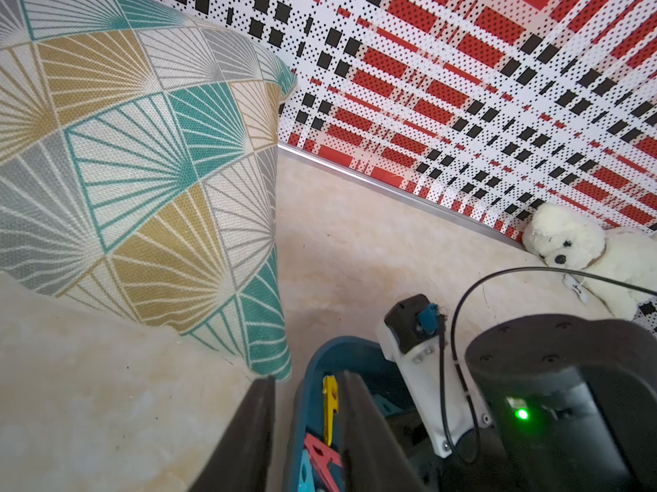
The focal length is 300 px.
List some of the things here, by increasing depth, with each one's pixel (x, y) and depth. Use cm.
- red plastic tool: [320, 455], 26.9 cm
- blue plastic bin: [364, 357], 30.4 cm
- yellow plastic tool: [330, 386], 30.5 cm

